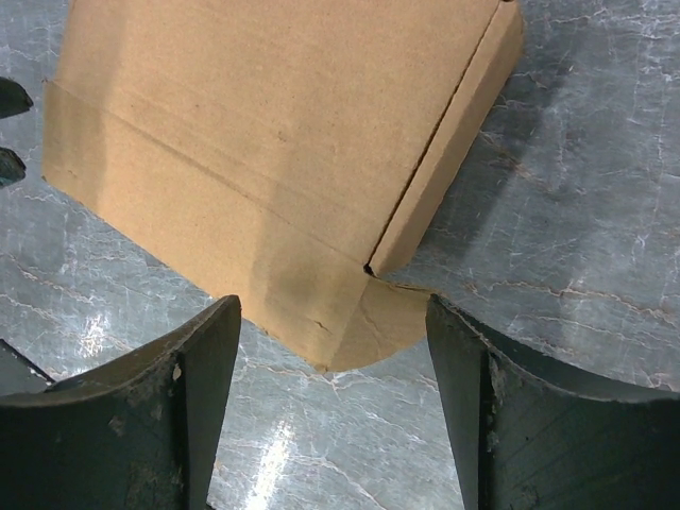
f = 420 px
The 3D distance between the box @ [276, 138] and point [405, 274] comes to 8.4 cm.
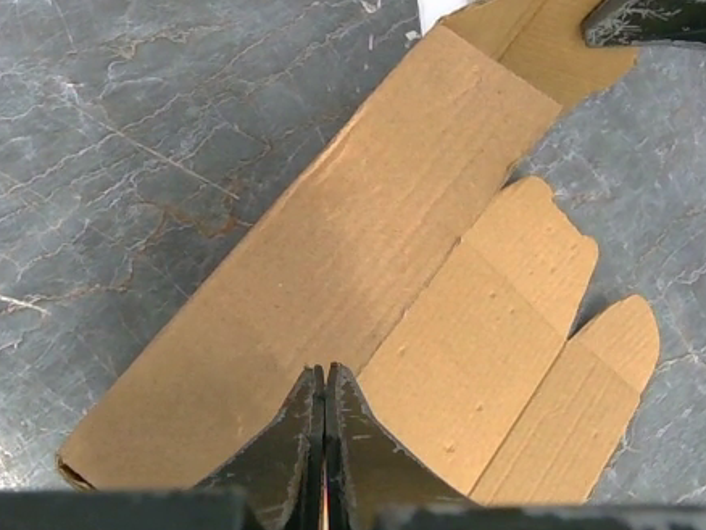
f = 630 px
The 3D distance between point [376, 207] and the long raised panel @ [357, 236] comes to 1.1 cm.
